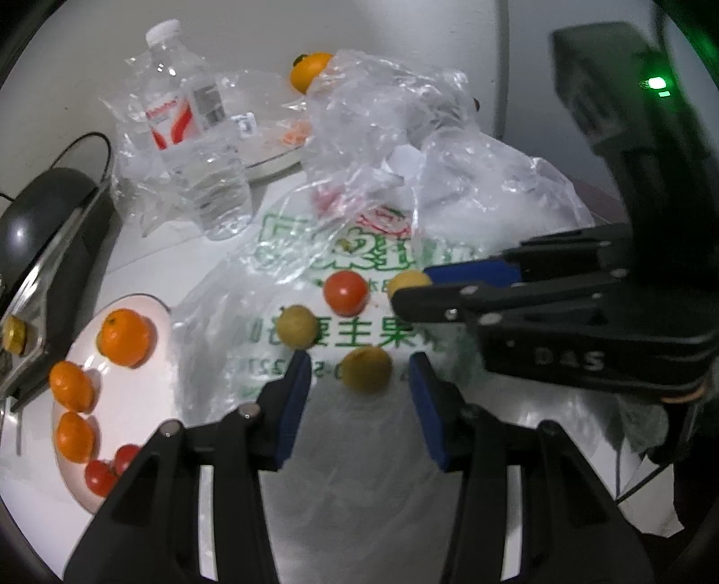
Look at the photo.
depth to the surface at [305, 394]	10.8 cm
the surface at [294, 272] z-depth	19.7 cm
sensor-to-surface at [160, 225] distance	30.0 cm
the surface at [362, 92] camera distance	17.6 cm
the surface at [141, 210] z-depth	27.1 cm
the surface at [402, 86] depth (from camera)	16.4 cm
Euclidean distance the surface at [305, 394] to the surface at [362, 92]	21.1 cm
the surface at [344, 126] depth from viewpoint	18.8 cm
